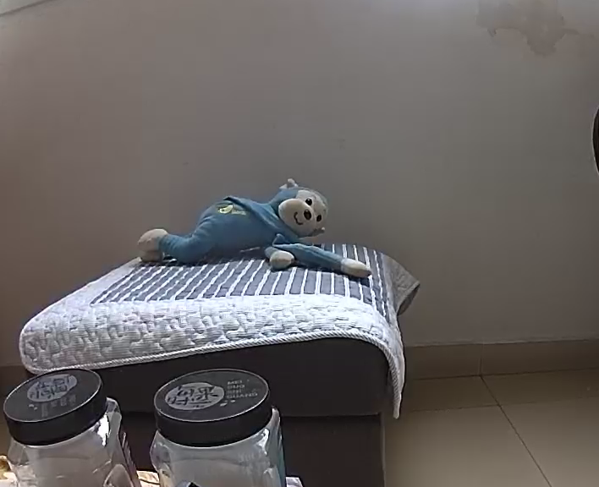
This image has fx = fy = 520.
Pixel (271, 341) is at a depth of 634 millimetres.
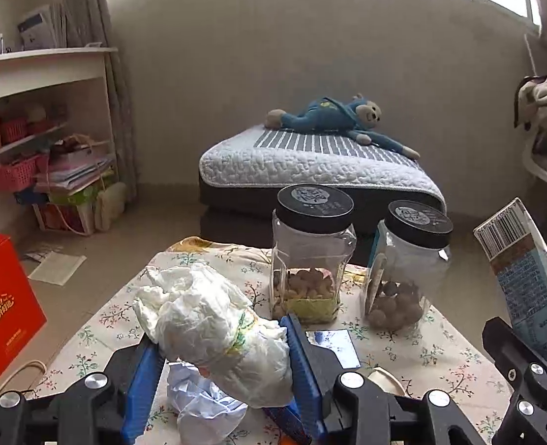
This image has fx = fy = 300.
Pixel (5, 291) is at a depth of 497 millimetres.
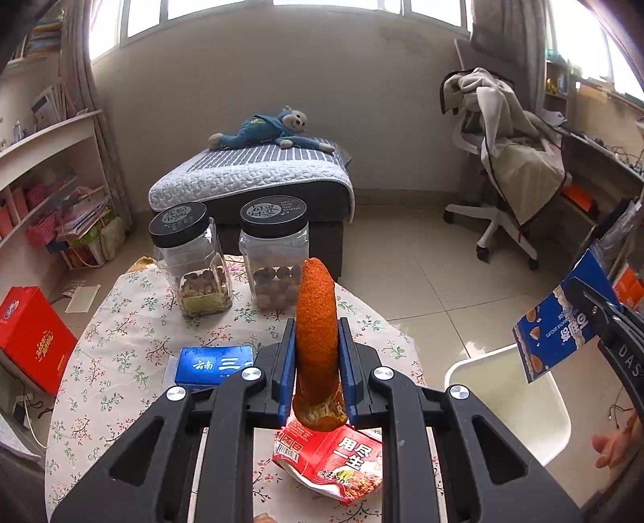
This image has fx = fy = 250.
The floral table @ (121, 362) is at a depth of 287 millimetres.
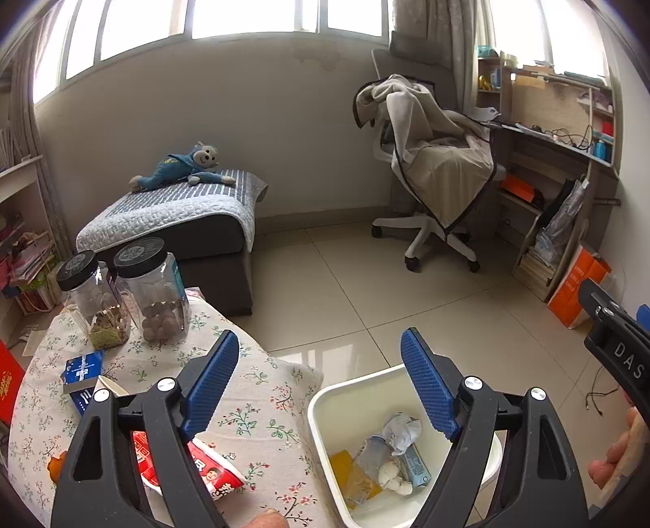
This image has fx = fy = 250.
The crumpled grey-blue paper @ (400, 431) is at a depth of 375 millimetres.
